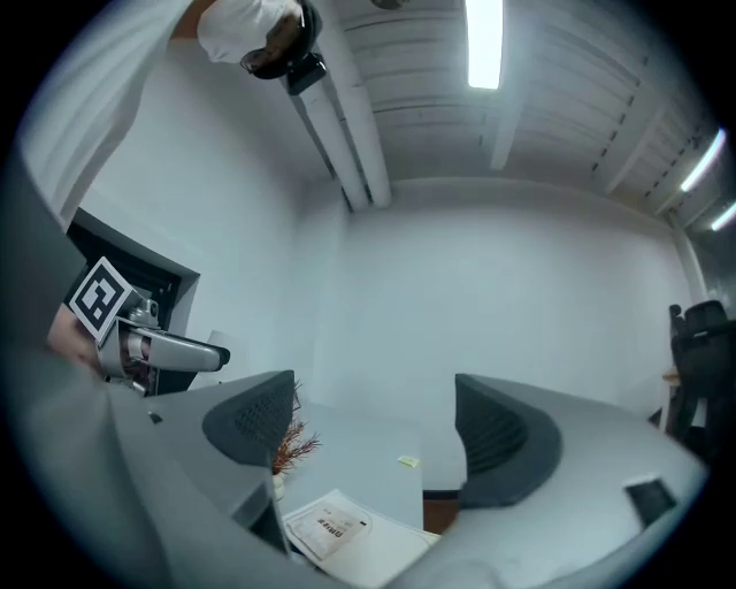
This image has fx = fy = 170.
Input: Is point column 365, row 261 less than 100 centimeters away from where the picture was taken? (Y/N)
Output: N
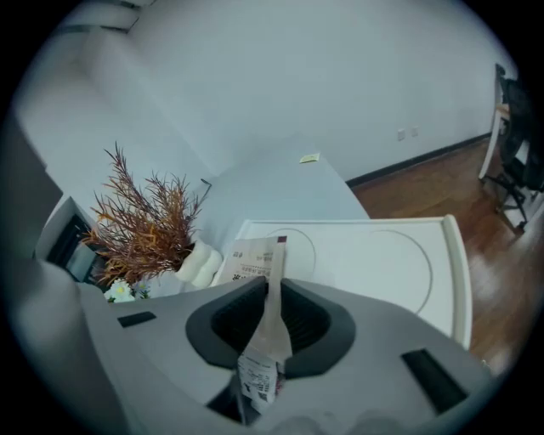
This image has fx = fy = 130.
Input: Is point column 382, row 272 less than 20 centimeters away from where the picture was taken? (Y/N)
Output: Y
